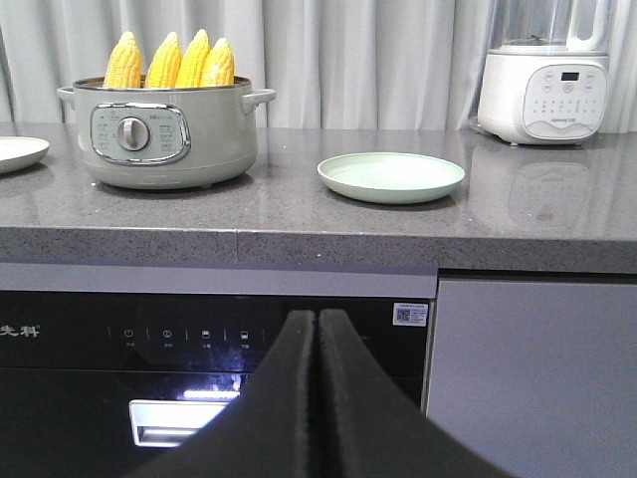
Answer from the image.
Of the surface at (73, 403) and the surface at (349, 51), the one in front from the camera's view is the surface at (73, 403).
In this image, the depth of the surface at (62, 118) is roughly 116.9 cm.
Out of the surface at (216, 21) and the surface at (166, 365), the one further from the camera is the surface at (216, 21).
From the viewpoint of this photo, the surface at (405, 261) is 54.5 cm away.
From the lens, the surface at (126, 339) is about 61.4 cm away.
